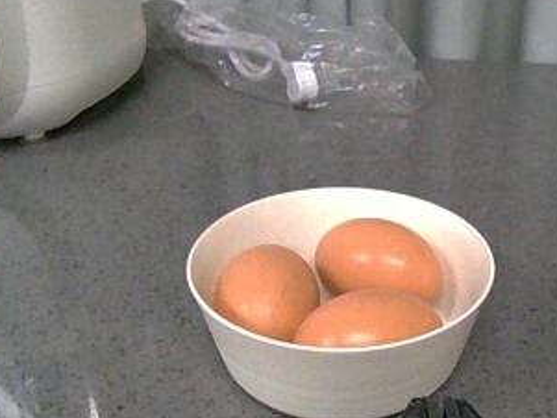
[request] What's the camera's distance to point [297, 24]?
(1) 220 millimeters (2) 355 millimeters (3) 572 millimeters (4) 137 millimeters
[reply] 3
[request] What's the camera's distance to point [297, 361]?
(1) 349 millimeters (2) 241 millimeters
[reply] 2
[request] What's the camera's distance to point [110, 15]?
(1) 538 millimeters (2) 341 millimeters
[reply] 1
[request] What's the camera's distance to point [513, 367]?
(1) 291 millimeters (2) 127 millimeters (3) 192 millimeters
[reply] 1
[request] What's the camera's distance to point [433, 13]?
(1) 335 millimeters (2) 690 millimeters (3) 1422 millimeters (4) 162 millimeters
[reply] 2
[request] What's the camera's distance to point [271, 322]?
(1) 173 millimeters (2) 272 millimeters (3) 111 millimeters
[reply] 2
